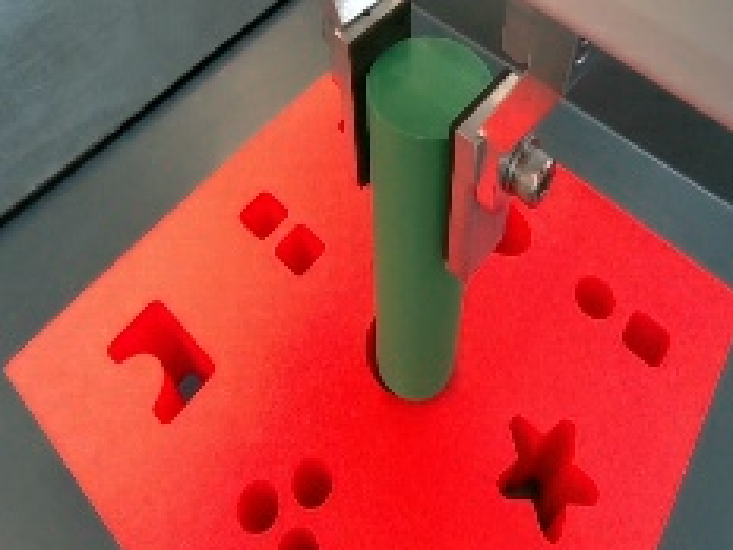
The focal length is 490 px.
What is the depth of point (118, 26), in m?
0.32
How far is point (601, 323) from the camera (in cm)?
21.5
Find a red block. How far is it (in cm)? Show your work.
Position in the image: (216, 396)
Opposite edges: (63, 310), (660, 537)
Span in pixels = √((660 − 63)² + (537 − 310)²) = 639 px
Physical span ≈ 24.7 cm
Distance = focal length × physical span / span in pixels = 490 × 24.7 / 639 = 18.9 cm
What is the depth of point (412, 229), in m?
0.14
